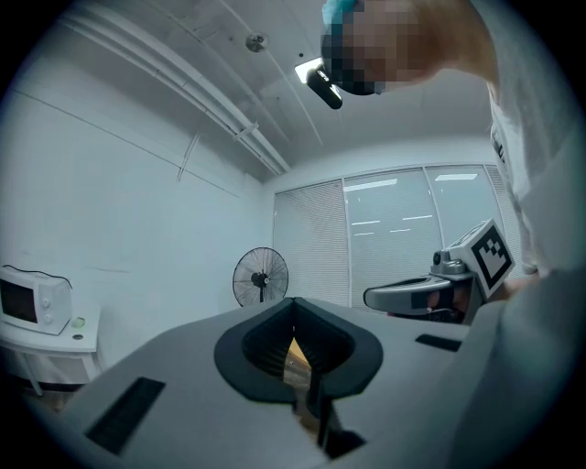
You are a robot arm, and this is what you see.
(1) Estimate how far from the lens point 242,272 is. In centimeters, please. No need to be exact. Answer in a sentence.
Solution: Point 242,272 sits about 158 cm away.
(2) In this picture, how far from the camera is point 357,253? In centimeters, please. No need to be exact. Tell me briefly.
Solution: Close to 162 cm.
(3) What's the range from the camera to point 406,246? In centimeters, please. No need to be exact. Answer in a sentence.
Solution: It's roughly 137 cm from the lens.
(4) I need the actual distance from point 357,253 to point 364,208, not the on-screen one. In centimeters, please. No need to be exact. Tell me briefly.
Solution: Just about 59 cm.
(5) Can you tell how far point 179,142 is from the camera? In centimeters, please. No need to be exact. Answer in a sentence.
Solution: It's about 116 cm away.
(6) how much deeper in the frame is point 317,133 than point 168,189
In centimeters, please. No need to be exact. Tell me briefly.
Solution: Something like 70 cm.
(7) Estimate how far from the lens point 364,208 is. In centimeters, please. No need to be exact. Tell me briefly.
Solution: 168 cm.
